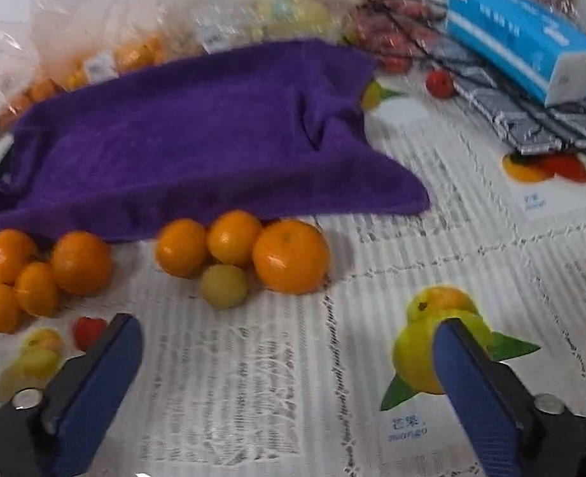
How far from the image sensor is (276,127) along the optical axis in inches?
12.36

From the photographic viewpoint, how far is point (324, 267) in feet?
0.68

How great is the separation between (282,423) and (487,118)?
0.28 meters

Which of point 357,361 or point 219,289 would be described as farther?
point 219,289

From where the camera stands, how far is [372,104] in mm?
323

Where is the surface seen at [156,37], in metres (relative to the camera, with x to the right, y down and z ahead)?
(-0.171, -0.249, 0.423)

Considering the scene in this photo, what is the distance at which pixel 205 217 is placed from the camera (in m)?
0.25

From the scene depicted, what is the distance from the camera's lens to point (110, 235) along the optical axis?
0.26m

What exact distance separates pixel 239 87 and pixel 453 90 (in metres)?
0.21

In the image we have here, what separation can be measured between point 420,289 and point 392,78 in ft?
0.77

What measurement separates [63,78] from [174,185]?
1.169 feet

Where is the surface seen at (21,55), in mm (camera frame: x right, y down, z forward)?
(-302, -198, 324)

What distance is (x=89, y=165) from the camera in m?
0.33

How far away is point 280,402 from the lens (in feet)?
0.58

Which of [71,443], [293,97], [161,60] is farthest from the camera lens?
[161,60]

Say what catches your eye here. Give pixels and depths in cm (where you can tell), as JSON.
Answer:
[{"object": "blue tissue box", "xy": [522, 41], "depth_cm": 26.7}, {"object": "small yellow-green fruit", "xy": [224, 286], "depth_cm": 21.0}, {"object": "small red tomato", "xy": [89, 331]}]

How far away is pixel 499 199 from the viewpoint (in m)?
0.24

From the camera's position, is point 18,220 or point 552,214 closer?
point 552,214
